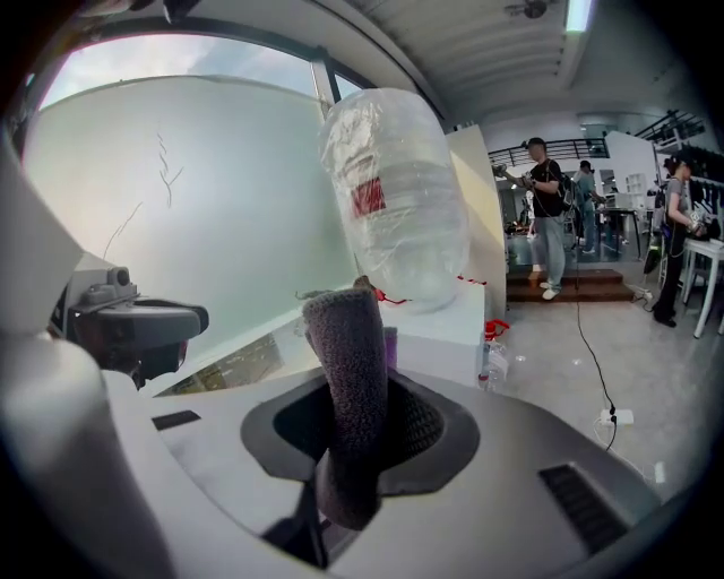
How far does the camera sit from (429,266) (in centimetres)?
29.7

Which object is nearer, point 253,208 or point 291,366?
point 253,208

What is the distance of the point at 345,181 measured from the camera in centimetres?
32.7

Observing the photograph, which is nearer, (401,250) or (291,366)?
(401,250)

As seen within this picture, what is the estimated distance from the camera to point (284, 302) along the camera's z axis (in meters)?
0.722

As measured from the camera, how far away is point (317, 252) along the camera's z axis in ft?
2.771

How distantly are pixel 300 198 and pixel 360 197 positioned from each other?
2.003ft

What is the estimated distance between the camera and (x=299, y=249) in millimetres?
773

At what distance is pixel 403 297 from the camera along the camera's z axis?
375 mm

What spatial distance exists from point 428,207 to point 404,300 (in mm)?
205

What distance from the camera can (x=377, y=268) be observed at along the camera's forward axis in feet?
1.178

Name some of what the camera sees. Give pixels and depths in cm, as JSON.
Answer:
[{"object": "grey cloth", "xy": [345, 339], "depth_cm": 7.4}]

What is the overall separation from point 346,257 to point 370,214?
0.691m

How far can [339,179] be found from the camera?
0.349 m

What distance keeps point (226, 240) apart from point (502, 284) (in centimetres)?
200.4

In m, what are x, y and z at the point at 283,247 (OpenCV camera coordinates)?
(-0.363, -0.173, 0.718)

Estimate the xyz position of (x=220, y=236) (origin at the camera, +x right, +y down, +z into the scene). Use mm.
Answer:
(-549, -185, 525)
